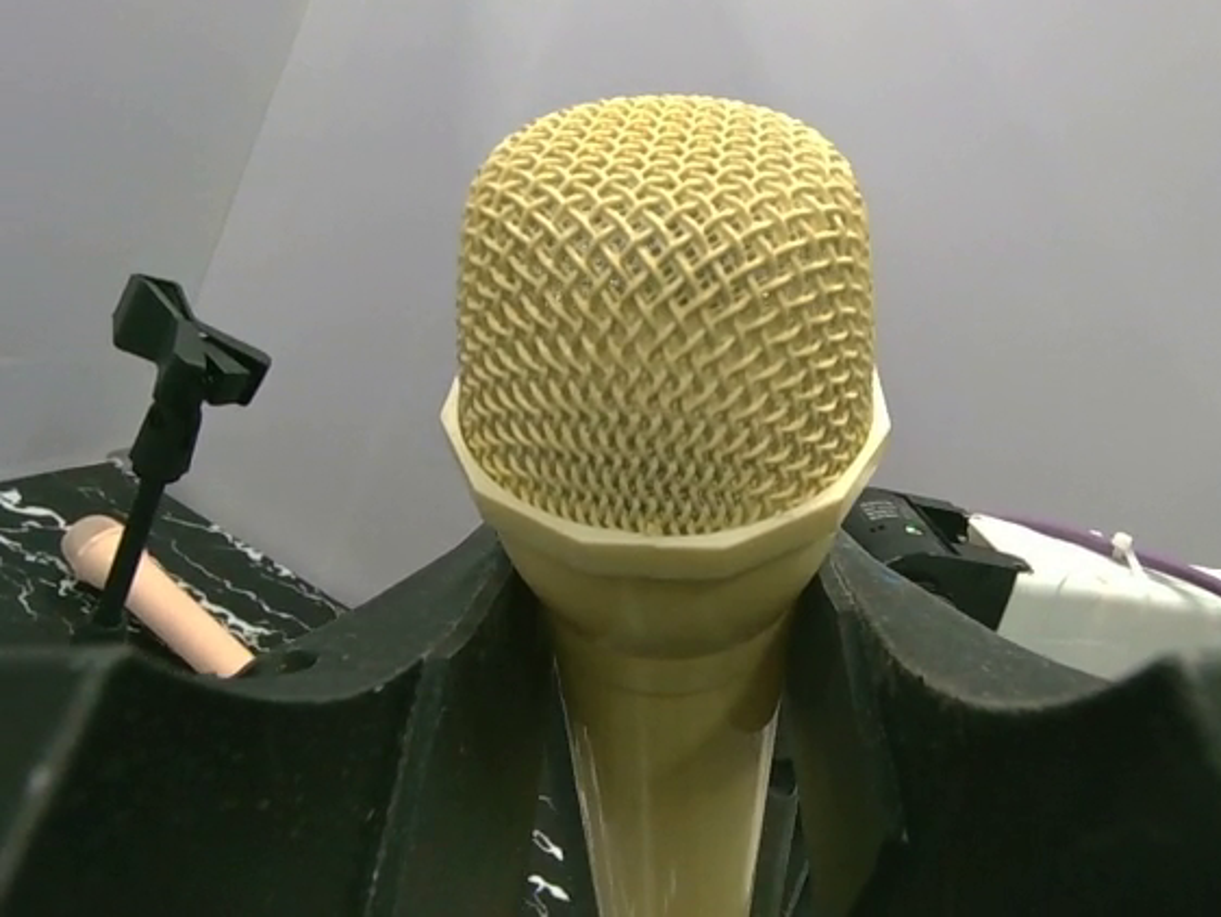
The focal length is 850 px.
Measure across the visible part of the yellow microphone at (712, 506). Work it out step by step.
True size: about 3.6 cm
Endpoints: (476, 506), (848, 506)
Size in pixels = 848 - 476 = 372 px
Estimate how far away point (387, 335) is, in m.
0.784
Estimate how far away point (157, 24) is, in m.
0.668
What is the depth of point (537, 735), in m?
0.109
